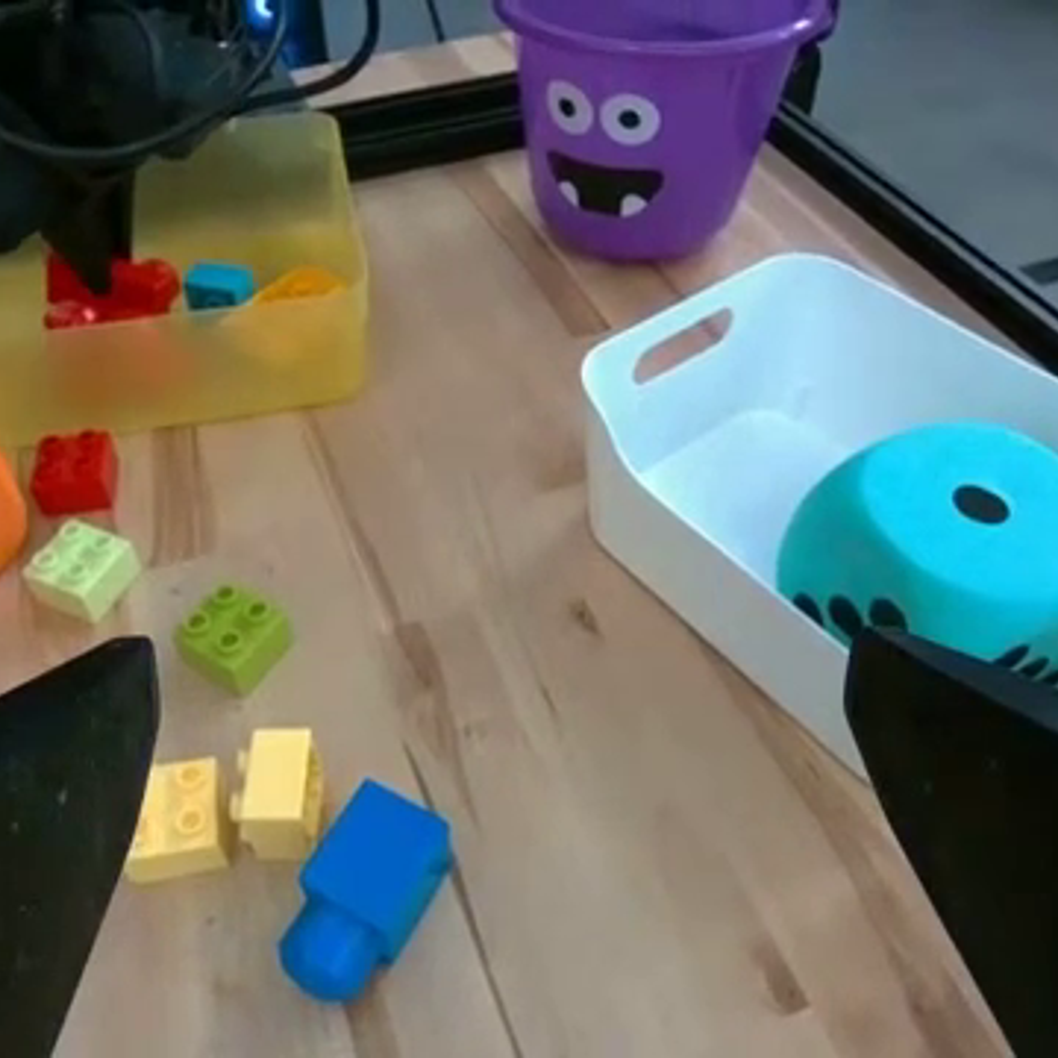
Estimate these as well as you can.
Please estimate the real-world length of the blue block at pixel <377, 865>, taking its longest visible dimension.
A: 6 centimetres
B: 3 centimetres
A
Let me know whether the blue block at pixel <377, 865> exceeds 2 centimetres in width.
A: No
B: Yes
B
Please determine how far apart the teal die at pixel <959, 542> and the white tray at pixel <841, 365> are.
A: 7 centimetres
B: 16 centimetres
B
